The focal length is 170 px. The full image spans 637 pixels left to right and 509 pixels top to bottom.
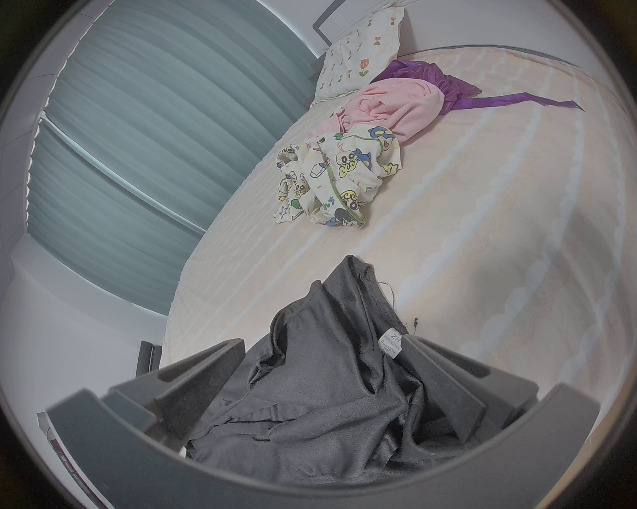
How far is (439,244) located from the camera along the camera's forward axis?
14.5cm

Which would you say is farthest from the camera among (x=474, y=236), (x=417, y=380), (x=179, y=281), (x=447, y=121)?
(x=179, y=281)

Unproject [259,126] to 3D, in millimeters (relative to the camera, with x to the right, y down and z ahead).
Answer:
(-468, -1018, 1124)

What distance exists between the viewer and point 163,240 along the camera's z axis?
4.331 ft

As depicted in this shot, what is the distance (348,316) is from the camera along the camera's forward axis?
0.162 meters

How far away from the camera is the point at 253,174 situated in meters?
0.931

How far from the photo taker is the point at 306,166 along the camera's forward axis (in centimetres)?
25.6

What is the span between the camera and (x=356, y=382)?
0.117 m

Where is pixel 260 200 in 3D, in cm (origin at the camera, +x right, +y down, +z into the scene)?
(-19.5, -18.4, 55.0)

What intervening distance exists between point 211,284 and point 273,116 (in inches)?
52.93

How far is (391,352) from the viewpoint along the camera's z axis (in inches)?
4.78

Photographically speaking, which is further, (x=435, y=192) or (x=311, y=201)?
(x=311, y=201)

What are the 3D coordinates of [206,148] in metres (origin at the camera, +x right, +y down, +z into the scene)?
(-0.882, -0.836, 1.066)

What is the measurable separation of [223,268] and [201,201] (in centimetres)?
120.4

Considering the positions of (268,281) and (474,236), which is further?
(268,281)

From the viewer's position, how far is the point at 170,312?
2.996 ft

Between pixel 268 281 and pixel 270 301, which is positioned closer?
pixel 270 301

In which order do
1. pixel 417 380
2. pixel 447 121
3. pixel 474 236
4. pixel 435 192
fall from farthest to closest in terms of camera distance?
1. pixel 447 121
2. pixel 435 192
3. pixel 474 236
4. pixel 417 380

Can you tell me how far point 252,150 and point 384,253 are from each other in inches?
58.00

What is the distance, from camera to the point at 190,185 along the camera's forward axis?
117.7 cm

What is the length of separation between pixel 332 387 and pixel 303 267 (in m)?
0.163

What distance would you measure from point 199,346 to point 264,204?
1.490 ft

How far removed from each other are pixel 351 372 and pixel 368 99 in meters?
0.408
